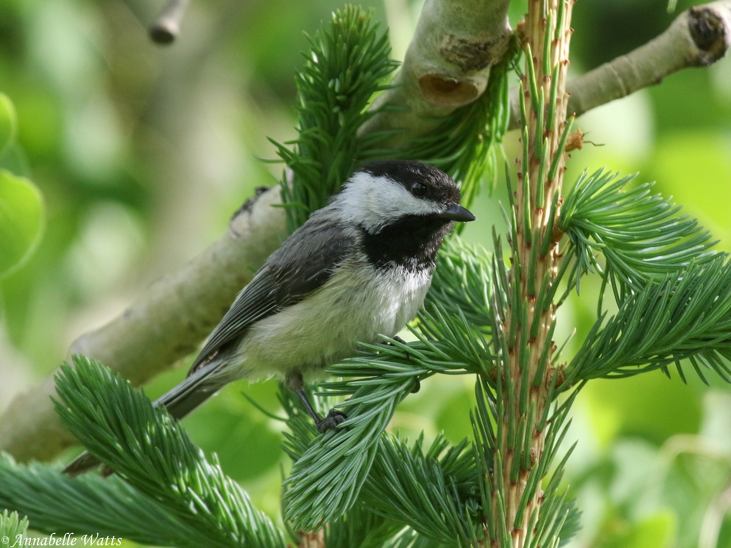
Prompt: At what distance from the camera does the spot at 14,214 appear?
Response: 28 cm.

Prompt: Measure the straight-line distance from the spot at 697,192 to the black-capped chickadee at 330,286.
Response: 13 cm.

Prompt: Measure the straight-line distance from the spot at 14,214 to the spot at 451,139.
Response: 11 cm.

Prompt: What is the range offset of the black-capped chickadee at 330,286 behind the spot at 112,436?
Response: 6 cm.

Prompt: What is the depth value of the spot at 697,192?
Response: 36 cm.

Prompt: What's the camera depth reading for the spot at 451,139?
Response: 28 cm.

